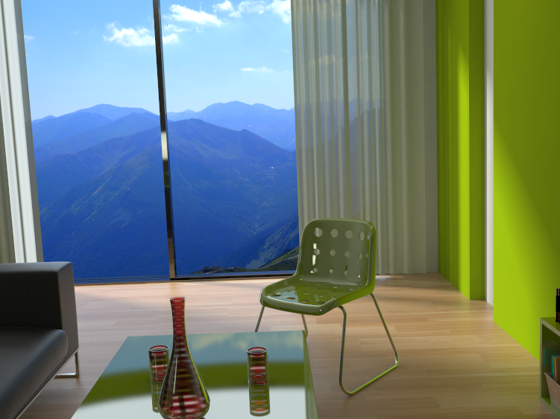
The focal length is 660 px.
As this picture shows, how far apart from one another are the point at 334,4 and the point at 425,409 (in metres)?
3.35

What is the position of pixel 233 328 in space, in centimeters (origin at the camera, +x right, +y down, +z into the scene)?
(-30, 76, 420)

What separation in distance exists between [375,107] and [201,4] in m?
6.89

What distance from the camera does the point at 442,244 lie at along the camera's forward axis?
539 centimetres

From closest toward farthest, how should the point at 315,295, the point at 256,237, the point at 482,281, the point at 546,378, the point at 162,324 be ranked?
the point at 546,378 → the point at 315,295 → the point at 162,324 → the point at 482,281 → the point at 256,237

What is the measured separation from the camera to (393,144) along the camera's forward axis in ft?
17.4

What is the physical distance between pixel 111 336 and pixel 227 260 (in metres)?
7.71

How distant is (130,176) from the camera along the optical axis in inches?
450

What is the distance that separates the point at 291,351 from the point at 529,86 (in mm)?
1880

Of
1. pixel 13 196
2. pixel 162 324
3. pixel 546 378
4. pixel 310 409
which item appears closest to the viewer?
pixel 310 409

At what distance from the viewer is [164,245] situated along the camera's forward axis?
11694mm

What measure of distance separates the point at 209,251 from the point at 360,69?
7056mm

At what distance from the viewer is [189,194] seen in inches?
458

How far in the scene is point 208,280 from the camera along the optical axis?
5.54m

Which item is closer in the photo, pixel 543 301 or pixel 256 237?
pixel 543 301

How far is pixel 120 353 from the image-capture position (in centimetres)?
275

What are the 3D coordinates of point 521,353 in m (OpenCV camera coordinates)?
(1.29, 0.77, 3.60)

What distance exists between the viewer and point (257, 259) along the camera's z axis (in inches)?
467

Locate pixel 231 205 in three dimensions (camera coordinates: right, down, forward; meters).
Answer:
(-0.86, -0.08, 11.72)

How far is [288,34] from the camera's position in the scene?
11.3 metres

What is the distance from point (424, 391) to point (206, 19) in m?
9.36

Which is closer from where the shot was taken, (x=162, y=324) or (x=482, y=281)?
(x=162, y=324)
